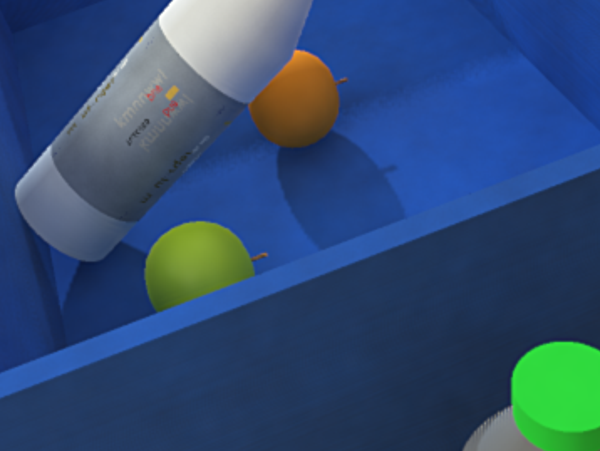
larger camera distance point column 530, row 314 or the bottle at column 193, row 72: The bottle at column 193, row 72
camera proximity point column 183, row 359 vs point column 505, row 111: Point column 183, row 359
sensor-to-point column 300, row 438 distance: 39 cm
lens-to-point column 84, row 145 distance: 53 cm
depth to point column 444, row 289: 36 cm
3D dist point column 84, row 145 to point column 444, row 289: 27 cm
